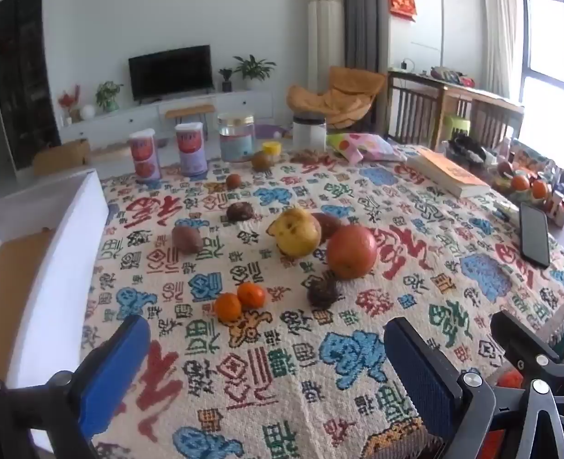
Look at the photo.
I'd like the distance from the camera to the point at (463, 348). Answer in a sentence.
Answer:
The point at (463, 348) appears at a camera distance of 261 millimeters.
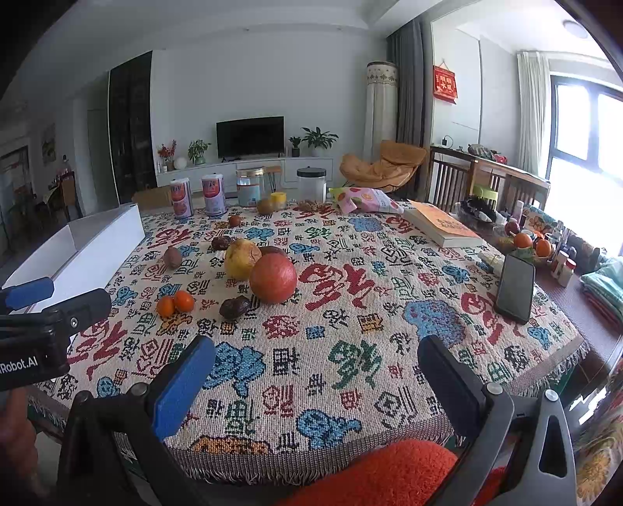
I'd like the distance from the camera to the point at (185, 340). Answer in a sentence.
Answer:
The point at (185, 340) appears at a camera distance of 268 millimeters.
